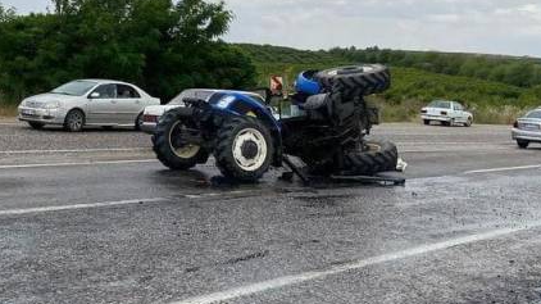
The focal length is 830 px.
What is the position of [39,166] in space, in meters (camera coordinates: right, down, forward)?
(-3.59, 0.22, 12.95)

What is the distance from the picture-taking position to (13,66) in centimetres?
3104

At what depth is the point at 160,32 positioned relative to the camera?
111ft

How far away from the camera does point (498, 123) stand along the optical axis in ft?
187

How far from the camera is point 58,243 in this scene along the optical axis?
690cm

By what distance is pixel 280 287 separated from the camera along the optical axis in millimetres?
5771

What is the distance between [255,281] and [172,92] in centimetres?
2807

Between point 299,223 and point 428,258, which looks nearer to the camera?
point 428,258

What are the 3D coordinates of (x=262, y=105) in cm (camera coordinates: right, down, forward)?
(-12, -66, 1179)

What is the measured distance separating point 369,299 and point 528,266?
209 cm

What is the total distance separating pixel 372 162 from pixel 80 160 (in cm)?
515

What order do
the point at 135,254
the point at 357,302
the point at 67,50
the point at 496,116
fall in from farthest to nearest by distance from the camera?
the point at 496,116 > the point at 67,50 > the point at 135,254 > the point at 357,302

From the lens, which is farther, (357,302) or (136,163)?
(136,163)

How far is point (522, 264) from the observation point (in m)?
7.07

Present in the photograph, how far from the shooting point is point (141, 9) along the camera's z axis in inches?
1297

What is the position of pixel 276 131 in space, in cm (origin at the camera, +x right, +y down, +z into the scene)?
(8, -29, 1173)

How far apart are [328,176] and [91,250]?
653cm

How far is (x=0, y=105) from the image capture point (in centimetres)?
2994

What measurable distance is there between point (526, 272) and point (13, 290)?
3976 mm

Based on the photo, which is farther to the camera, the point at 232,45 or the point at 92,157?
the point at 232,45

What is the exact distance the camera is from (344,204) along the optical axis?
1013 cm

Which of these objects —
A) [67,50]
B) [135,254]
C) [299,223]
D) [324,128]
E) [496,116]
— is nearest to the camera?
[135,254]

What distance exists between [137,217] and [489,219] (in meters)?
4.03
